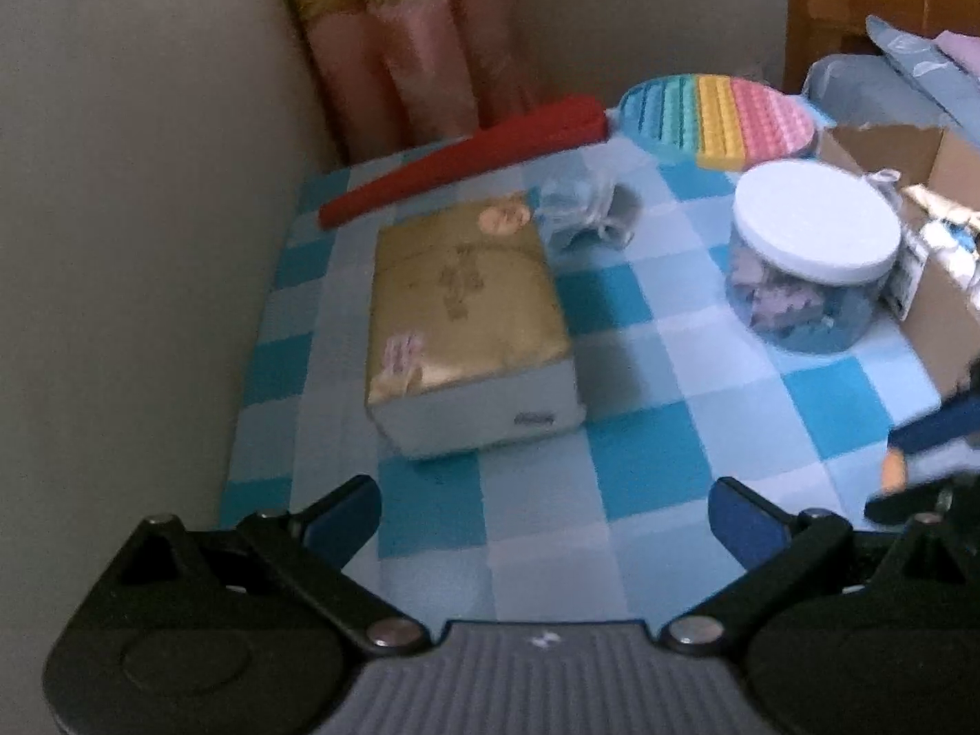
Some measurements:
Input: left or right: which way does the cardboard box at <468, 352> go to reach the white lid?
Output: right
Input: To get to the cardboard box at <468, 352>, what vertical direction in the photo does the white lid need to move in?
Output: down
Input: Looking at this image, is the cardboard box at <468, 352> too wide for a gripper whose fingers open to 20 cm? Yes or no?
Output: no
